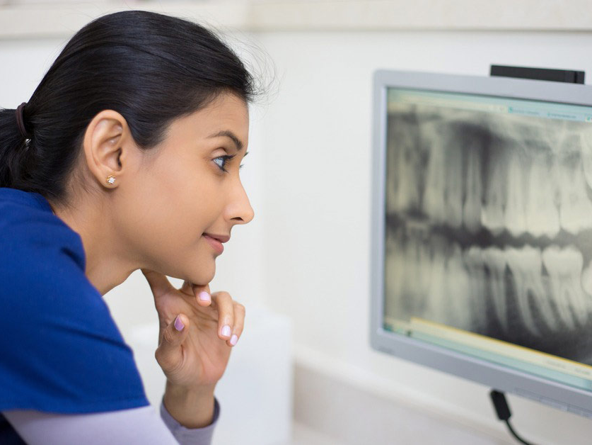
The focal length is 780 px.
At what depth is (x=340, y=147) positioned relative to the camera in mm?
1371

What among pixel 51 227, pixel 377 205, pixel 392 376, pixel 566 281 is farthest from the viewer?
pixel 392 376

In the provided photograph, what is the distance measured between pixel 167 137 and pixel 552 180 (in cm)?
42

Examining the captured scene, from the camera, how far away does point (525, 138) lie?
85 cm

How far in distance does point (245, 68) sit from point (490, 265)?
1.20 ft

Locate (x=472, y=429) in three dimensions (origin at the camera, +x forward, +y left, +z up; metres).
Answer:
(1.16, -0.27, -0.31)

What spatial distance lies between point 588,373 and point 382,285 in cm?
29

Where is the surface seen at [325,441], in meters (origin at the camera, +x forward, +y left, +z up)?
(1.38, -0.05, -0.39)

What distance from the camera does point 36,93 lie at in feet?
2.68

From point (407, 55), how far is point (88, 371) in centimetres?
80

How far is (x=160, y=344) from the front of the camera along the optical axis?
948 mm

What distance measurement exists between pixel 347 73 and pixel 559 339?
64 centimetres

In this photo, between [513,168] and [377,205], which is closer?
[513,168]

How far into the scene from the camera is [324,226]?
4.68 feet

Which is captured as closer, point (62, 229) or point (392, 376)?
point (62, 229)

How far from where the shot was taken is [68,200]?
0.79m

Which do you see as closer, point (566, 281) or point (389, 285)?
point (566, 281)

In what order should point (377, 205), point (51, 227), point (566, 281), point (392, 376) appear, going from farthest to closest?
point (392, 376) → point (377, 205) → point (566, 281) → point (51, 227)

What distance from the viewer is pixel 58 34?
1.24 m

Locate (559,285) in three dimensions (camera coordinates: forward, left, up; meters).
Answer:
(0.85, -0.29, -0.07)

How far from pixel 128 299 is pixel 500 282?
717 millimetres

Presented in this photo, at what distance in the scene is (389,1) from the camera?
121cm

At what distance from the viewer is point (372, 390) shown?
133cm
